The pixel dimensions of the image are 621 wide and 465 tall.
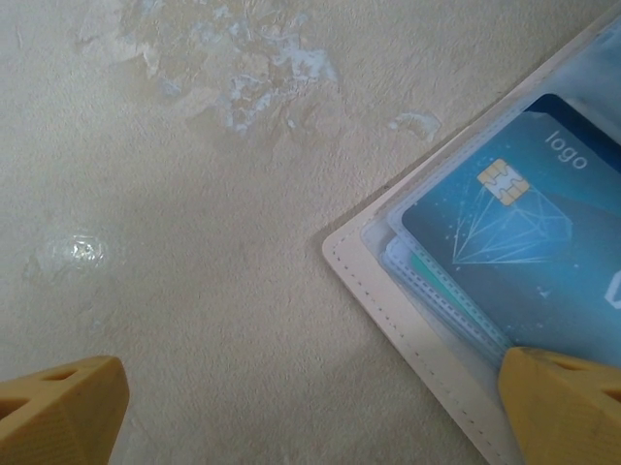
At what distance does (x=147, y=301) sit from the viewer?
0.414 feet

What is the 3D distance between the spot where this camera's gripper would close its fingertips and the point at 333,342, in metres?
0.02

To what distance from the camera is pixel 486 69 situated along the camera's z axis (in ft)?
0.38

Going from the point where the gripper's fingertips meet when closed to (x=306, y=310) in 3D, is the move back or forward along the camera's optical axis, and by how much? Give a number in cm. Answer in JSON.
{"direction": "forward", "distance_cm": 2.1}

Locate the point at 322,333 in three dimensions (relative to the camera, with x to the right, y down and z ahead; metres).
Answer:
(0.005, 0.031, 0.113)

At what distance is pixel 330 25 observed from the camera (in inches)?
5.16

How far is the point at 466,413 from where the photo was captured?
0.332 ft

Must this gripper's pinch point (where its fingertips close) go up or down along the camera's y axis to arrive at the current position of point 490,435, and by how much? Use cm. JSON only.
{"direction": "down", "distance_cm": 2.0}

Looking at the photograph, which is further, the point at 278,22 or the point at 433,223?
the point at 278,22

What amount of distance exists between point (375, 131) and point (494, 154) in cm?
3.7

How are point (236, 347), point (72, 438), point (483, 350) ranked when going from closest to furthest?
point (72, 438) < point (483, 350) < point (236, 347)

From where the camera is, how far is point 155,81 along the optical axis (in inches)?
5.59

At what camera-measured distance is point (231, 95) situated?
0.440 feet

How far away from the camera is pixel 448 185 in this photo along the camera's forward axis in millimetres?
102

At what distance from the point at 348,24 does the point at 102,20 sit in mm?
102

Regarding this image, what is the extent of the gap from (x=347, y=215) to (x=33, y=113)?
0.14 meters

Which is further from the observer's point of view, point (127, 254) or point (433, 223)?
point (127, 254)

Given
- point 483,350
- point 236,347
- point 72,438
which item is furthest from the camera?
point 236,347

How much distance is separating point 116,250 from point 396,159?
0.10 meters

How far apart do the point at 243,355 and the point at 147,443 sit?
1.64 inches

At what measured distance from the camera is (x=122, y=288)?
129mm

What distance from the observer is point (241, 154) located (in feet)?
0.42

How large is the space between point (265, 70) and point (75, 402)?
0.370 ft

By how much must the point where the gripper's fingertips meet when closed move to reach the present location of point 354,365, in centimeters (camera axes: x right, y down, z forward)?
(1.3, 0.5, 1.6)

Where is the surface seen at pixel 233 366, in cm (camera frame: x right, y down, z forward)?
(-2.3, 4.2, 11.6)

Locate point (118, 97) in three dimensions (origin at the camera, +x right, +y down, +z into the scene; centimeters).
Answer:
(-7.2, -5.1, 14.4)
